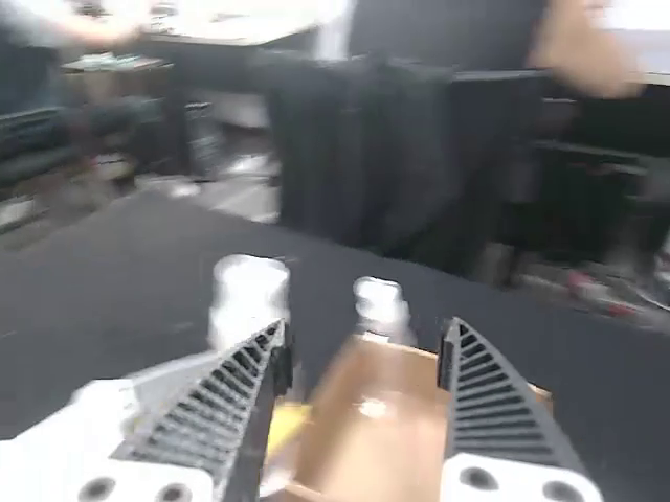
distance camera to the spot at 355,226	79 cm
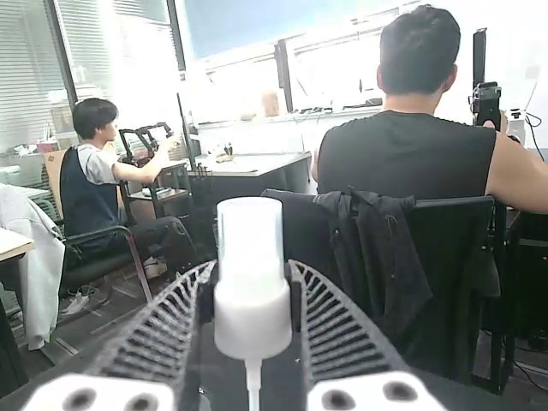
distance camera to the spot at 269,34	253 cm
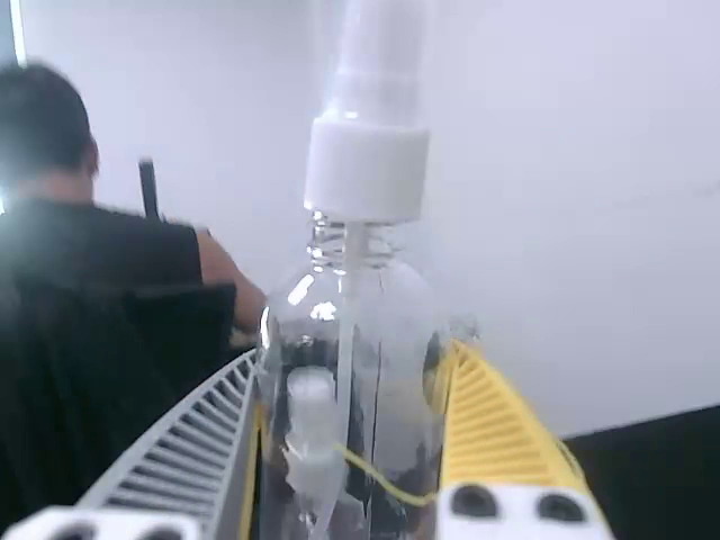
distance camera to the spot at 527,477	10 cm
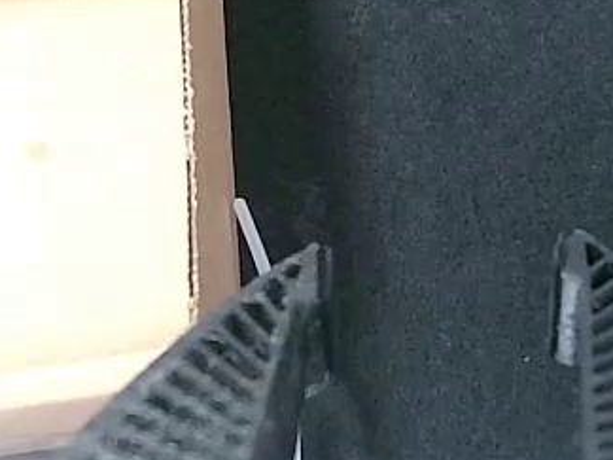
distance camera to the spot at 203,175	17 cm
